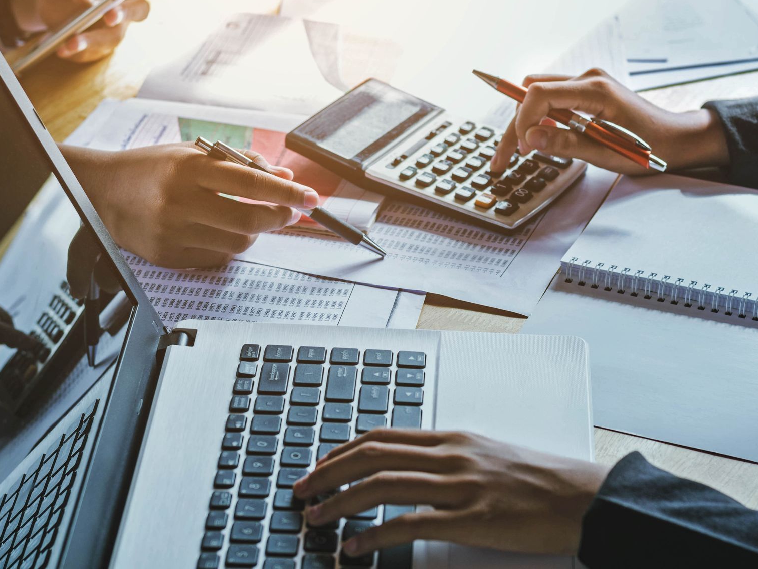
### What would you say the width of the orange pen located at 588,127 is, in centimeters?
1.2

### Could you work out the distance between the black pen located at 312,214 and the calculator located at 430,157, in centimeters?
8.6

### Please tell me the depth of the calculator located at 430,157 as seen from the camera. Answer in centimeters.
74.5

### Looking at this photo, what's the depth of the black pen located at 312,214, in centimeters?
70.8

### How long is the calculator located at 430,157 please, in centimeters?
16.1

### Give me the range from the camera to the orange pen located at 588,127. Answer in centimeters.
73.7

